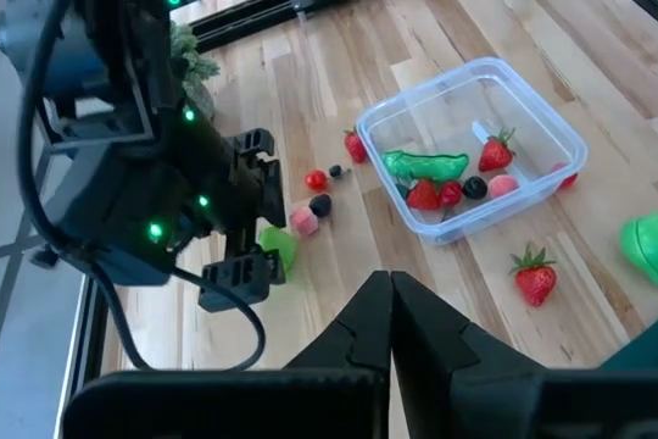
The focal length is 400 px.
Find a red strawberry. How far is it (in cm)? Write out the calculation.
Pixel: (352, 142)
Edge pixels: (346, 130), (362, 162)
Apparent span = sqrt((362 - 346)**2 + (162 - 130)**2) = 36 px
Real span ~ 4.4 cm
Distance from the camera = focal length * real span / apparent span = 400 * 4.4 / 36 = 48.9 cm
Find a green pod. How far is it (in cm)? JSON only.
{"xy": [442, 168], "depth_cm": 41.1}
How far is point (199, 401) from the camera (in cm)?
3.4
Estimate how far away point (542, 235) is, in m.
0.368
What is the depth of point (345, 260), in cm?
40.6
